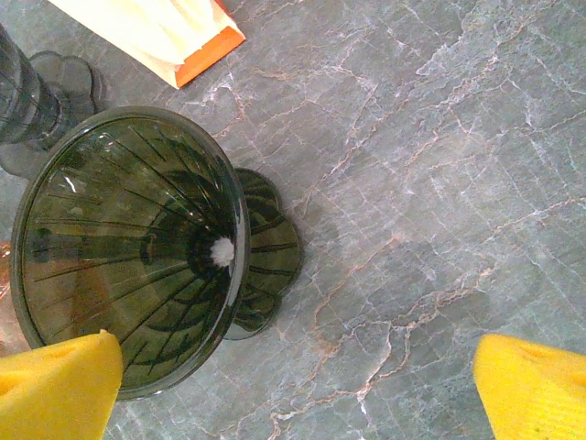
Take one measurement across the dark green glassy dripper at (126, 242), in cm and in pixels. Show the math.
True size ~ 12.4 cm
Edge pixels: (29, 184), (265, 326)
Apparent size = sqrt((265 - 29)**2 + (326 - 184)**2) = 275 px
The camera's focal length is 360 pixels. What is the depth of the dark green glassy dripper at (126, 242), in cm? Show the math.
Depth = focal length * true size / apparent size = 360 * 12.4 / 275 = 16.2 cm
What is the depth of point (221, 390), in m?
0.199
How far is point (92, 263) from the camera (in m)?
0.160
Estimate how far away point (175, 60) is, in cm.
21.4
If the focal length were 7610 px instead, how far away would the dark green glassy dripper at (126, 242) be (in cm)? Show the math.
Depth = focal length * true size / apparent size = 7610 * 12.4 / 275 = 343.1 cm
